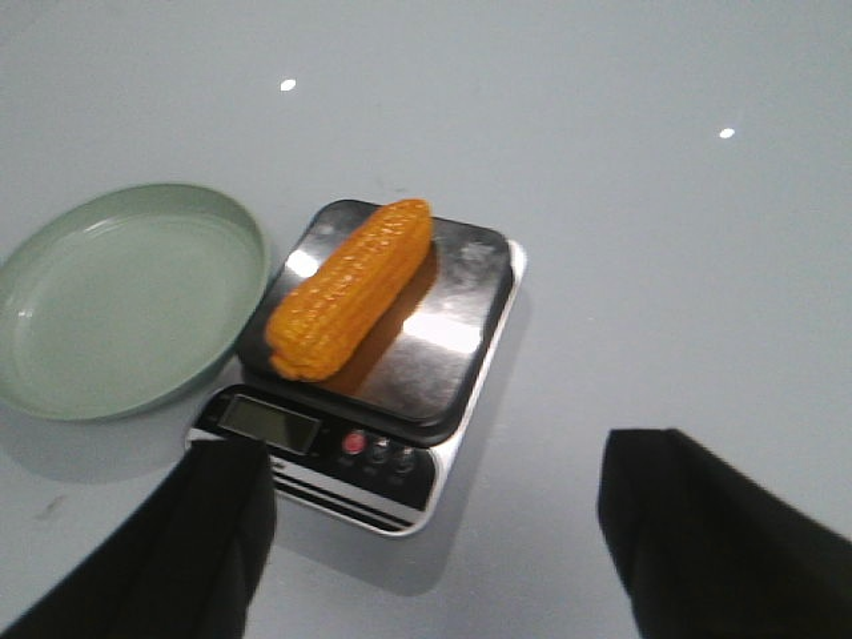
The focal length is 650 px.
### What's the biggest dimension of the corn (centimeters)? Answer in JSON.
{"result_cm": 12.7}

### Is the corn more than 7 centimeters in width? Answer in JSON.
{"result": false}

